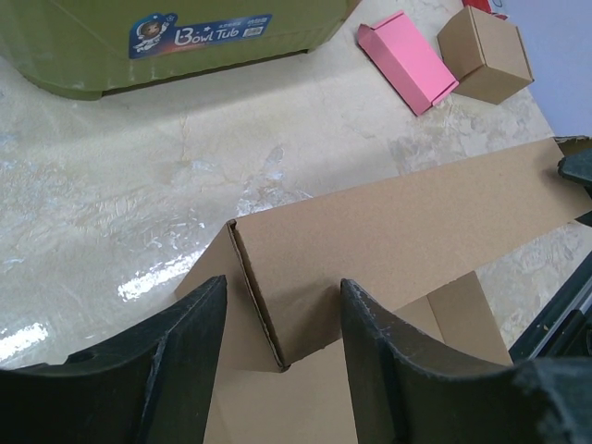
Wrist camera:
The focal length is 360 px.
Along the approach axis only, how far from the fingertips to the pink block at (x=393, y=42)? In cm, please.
Along the tool axis, the pink block at (x=393, y=42) sits beyond the tool tip by 41 centimetres.
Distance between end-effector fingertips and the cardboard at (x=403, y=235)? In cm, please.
Measured at the fingertips, my distance to the cardboard at (x=403, y=235) is 7 centimetres.
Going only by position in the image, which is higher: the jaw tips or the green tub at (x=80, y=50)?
In the image, the green tub at (x=80, y=50) appears higher than the jaw tips.
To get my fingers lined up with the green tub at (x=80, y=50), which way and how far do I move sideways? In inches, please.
To be in line with the green tub at (x=80, y=50), the fingertips should slide 5 inches to the left.
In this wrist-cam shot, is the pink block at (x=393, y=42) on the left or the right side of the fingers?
The pink block at (x=393, y=42) is positioned to the gripper's right.
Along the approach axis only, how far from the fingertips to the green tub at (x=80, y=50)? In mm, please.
The approach depth from the fingertips to the green tub at (x=80, y=50) is about 163 millimetres.
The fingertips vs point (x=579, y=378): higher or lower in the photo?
In the photo, the fingertips appear higher than point (x=579, y=378).
